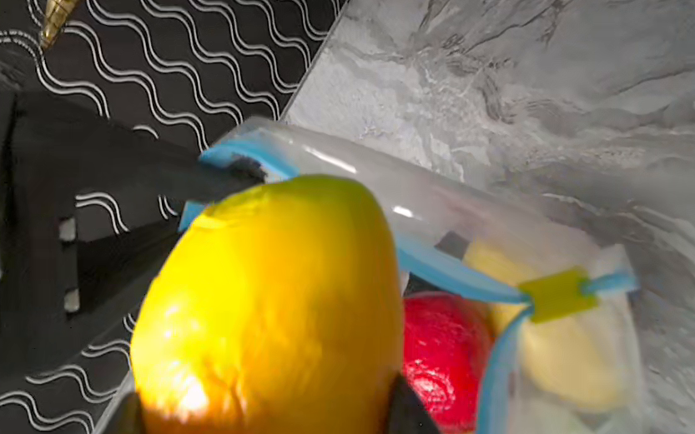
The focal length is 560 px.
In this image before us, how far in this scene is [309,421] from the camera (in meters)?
0.082

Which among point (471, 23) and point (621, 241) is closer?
point (621, 241)

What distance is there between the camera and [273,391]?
0.268 feet

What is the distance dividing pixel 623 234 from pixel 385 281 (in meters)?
0.345

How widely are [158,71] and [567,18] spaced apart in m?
0.409

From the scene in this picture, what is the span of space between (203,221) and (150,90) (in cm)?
54.7

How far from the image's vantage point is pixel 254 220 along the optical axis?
3.54 inches

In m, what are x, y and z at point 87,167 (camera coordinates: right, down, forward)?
(-0.072, -0.012, 0.145)

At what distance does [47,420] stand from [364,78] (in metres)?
0.490

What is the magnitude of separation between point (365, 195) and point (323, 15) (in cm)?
67.5

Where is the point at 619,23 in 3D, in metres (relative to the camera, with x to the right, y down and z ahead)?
(0.211, -0.146, 0.456)

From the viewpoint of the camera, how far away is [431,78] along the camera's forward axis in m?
0.540

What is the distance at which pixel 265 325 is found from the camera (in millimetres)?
84

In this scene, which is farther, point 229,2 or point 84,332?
point 229,2

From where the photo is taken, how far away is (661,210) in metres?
0.390

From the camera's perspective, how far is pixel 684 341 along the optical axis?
0.359 m

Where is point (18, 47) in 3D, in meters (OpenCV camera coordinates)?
(-0.315, -0.149, 0.479)

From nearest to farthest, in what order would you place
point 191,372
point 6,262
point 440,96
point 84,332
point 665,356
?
point 191,372, point 6,262, point 84,332, point 665,356, point 440,96

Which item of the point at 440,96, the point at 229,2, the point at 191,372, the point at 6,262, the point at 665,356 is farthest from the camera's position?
the point at 229,2

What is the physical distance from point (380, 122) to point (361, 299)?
18.66 inches

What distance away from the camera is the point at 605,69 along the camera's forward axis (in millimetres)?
447

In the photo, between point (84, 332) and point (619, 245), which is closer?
point (84, 332)

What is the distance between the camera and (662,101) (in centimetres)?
41.5
